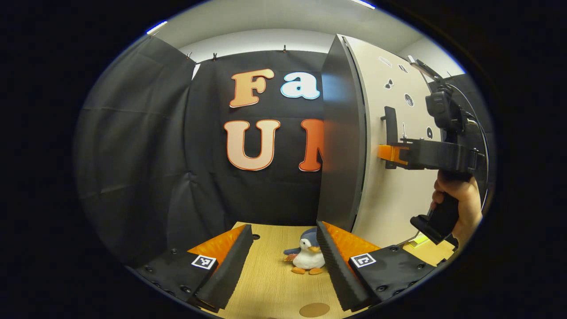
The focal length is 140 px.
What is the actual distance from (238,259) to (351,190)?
30.0 centimetres

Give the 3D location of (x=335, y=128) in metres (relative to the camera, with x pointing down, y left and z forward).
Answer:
(-0.129, -0.182, 0.453)

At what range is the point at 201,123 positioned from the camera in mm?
740

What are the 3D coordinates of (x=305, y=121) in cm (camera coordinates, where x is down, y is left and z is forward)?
(-24.2, -12.1, 71.1)

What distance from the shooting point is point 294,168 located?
2.415 ft

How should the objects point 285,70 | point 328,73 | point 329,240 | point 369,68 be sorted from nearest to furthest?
point 329,240 < point 369,68 < point 328,73 < point 285,70

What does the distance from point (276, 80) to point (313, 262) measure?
1.037m

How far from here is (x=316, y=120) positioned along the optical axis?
0.703 m

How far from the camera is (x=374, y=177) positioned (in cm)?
27.0

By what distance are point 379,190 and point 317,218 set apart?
42.0 centimetres

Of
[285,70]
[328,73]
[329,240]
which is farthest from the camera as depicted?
[285,70]

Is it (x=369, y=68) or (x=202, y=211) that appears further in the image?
(x=202, y=211)

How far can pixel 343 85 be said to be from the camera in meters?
0.330

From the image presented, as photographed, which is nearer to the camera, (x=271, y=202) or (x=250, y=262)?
(x=250, y=262)

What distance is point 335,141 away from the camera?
457mm

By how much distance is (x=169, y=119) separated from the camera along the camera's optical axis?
60.5 centimetres

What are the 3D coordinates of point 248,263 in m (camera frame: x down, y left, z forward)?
(0.456, 0.133, 0.411)

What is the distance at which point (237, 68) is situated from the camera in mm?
744

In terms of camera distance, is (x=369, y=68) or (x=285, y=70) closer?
(x=369, y=68)

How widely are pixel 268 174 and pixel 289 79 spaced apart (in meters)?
0.659

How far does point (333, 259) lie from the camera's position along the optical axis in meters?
0.075

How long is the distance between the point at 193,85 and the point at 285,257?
1280 millimetres

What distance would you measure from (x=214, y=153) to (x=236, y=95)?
41.6cm
